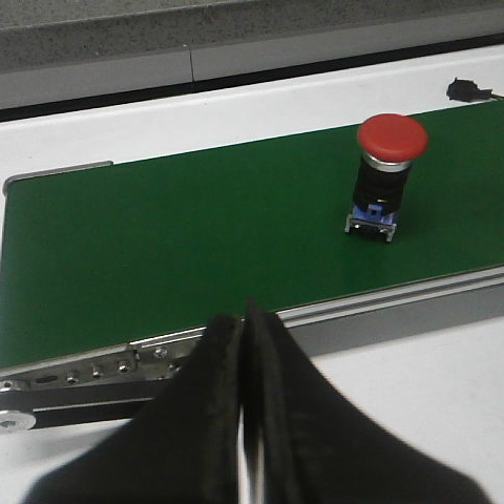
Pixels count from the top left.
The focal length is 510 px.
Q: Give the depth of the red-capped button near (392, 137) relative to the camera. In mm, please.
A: Roughly 271 mm.
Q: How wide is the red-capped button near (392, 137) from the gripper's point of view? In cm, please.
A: I'd say 3.5 cm.
